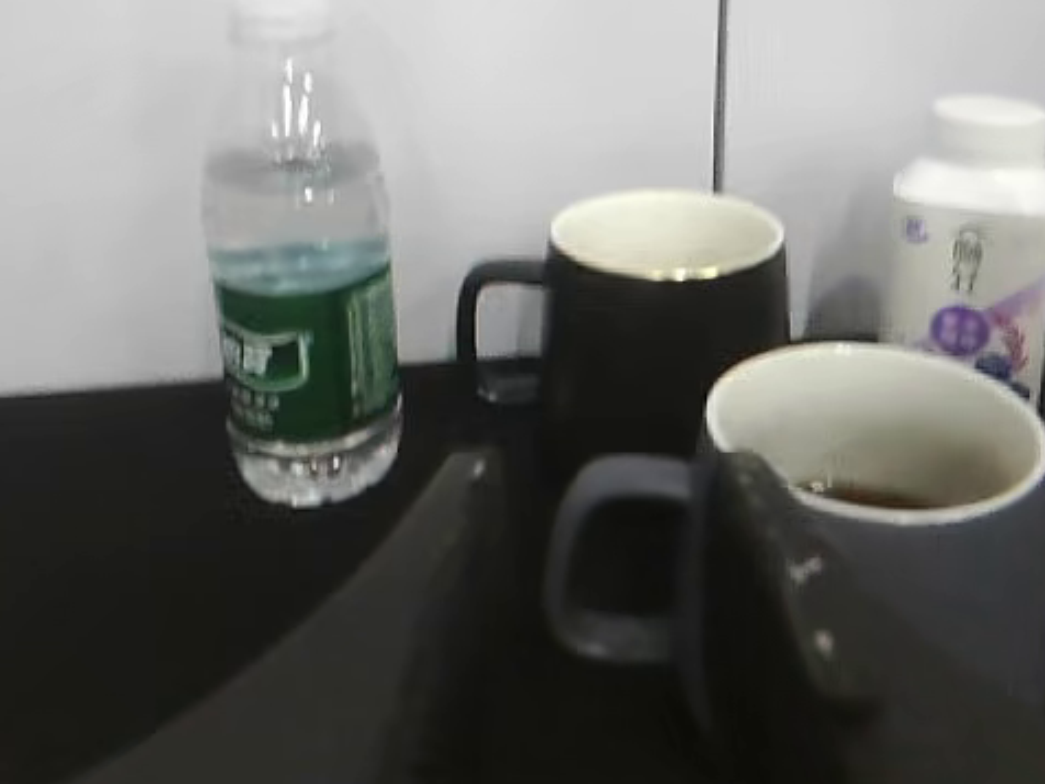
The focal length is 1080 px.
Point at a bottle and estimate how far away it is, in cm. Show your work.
Pixel: (293, 183)
Edge pixels: (207, 242), (387, 228)
Span in pixels = sqrt((387 - 207)^2 + (242 - 228)^2) = 181 px
Real span: about 5.7 cm
Distance = focal length * real span / span in pixels = 1080 * 5.7 / 181 = 34.0 cm
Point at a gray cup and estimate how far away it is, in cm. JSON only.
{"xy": [863, 420], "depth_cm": 28.8}
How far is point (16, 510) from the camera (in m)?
0.367
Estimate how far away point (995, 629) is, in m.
0.230
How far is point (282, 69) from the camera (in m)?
0.338
